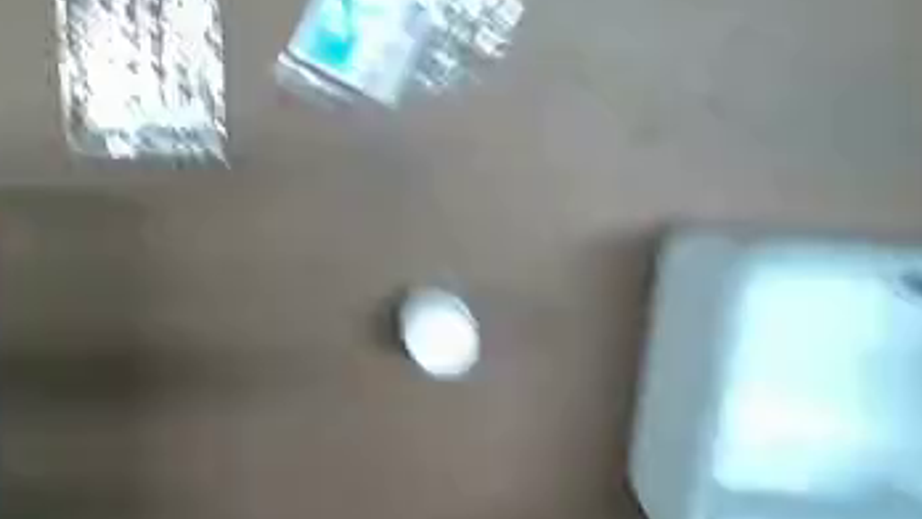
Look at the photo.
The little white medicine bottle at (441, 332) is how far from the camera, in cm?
45.5 centimetres
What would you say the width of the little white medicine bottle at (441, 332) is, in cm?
3.6 centimetres
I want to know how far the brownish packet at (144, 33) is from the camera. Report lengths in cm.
48.2 centimetres
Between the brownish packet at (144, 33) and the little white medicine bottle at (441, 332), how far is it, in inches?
7.8 inches
